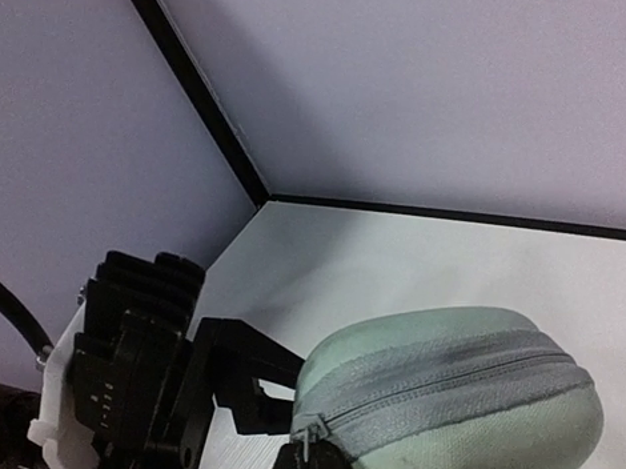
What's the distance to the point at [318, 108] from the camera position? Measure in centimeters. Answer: 70.9 cm
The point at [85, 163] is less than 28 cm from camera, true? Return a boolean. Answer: false
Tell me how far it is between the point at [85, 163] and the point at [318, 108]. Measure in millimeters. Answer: 393 mm
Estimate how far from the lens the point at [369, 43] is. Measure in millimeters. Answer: 563 mm
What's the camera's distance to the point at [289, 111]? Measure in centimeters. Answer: 75.0 cm
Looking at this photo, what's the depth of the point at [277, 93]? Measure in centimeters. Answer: 73.5 cm
